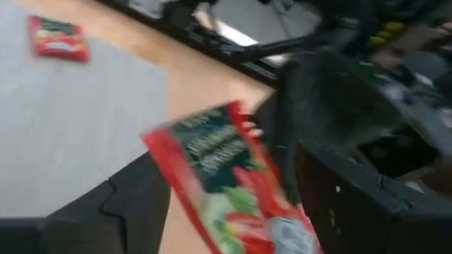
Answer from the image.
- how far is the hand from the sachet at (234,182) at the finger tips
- 12mm
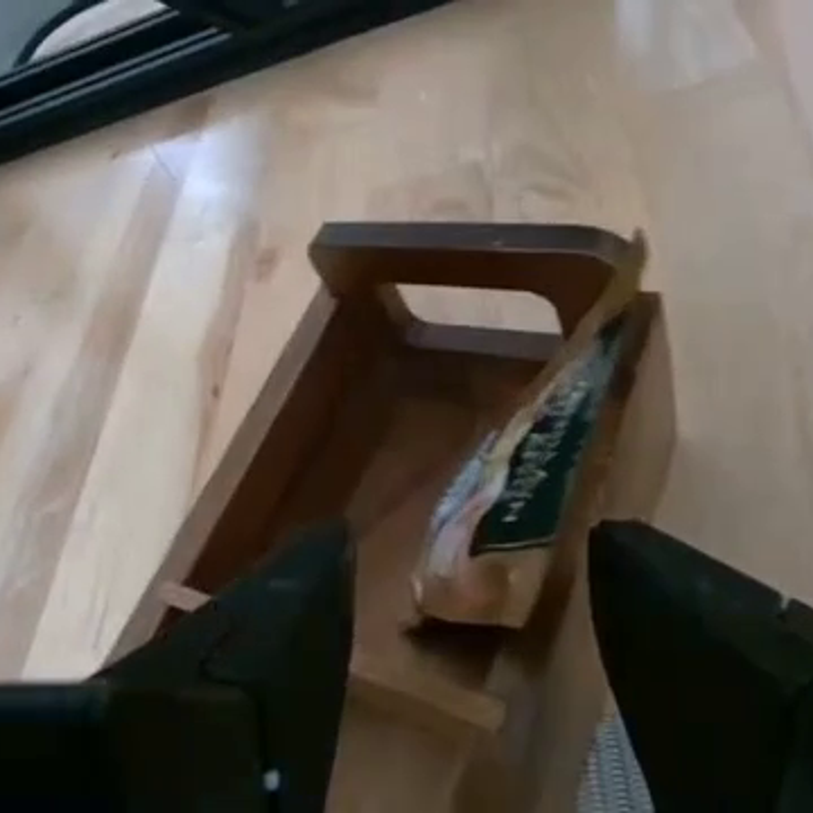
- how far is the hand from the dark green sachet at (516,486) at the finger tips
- 10mm
